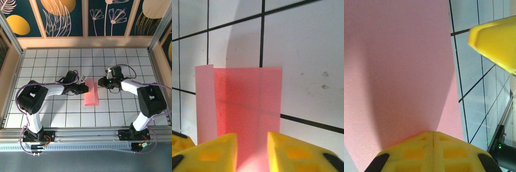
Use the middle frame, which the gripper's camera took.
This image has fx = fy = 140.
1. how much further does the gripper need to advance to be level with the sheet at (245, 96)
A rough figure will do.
3 in
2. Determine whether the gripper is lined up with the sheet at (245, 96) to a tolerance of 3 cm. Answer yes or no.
Yes
